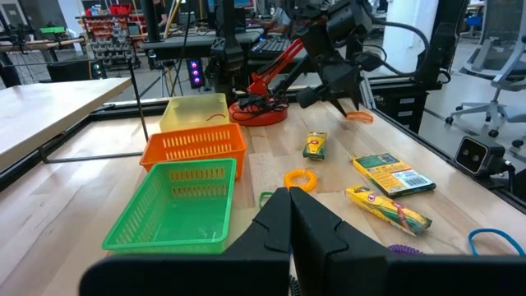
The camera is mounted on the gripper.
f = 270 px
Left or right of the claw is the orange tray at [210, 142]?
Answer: left
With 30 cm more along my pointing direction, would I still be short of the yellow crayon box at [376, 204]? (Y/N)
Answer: N
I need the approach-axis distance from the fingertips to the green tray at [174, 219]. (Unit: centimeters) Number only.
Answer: 20
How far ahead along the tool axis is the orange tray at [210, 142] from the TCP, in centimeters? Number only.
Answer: 36
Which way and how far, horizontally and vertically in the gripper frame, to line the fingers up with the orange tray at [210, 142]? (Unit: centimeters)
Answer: 11 left and 9 down
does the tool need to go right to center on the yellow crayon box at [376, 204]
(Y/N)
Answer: Y
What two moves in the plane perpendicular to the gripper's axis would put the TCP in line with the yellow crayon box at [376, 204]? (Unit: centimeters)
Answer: 12 right and 11 down
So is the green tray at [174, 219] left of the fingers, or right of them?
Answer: left
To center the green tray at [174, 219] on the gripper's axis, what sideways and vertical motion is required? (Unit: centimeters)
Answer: 13 left and 15 down
